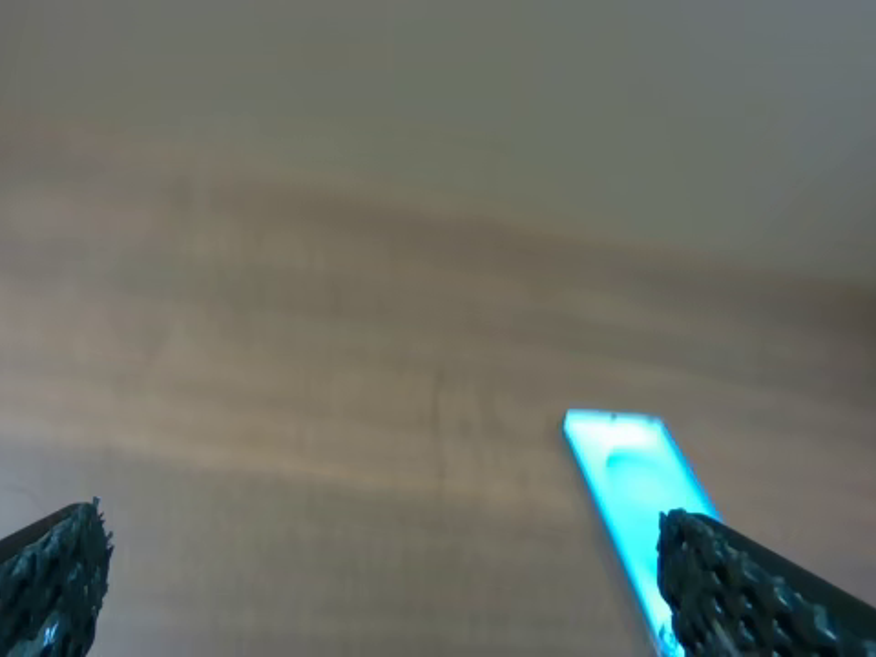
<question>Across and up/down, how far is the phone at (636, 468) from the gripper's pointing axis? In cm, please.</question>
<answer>right by 13.6, down by 14.4</answer>
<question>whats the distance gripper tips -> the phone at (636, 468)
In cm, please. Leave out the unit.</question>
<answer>27.7</answer>
